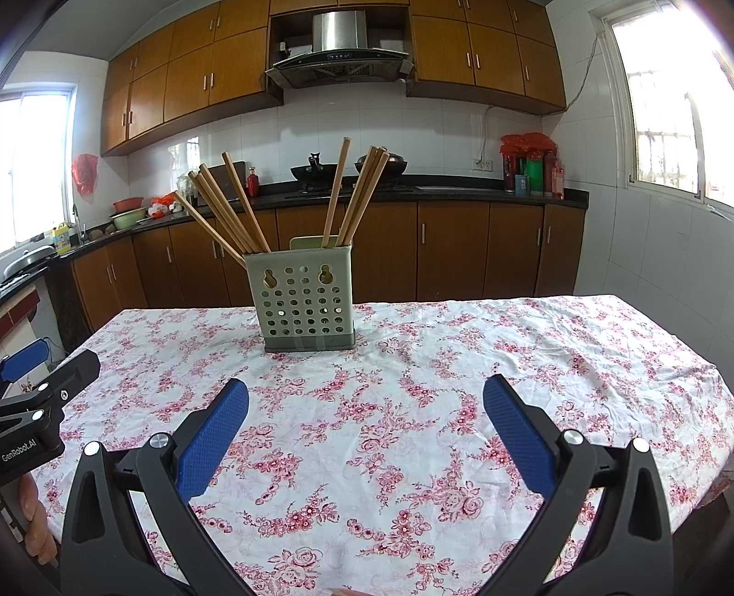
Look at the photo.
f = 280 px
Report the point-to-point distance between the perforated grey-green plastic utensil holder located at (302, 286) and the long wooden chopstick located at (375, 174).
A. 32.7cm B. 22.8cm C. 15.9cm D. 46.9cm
C
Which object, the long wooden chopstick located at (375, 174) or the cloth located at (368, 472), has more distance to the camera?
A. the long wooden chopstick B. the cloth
A
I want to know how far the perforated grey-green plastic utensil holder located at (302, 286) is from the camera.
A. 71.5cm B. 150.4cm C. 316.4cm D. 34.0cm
D
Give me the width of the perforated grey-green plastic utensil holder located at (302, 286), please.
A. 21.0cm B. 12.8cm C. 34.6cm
B
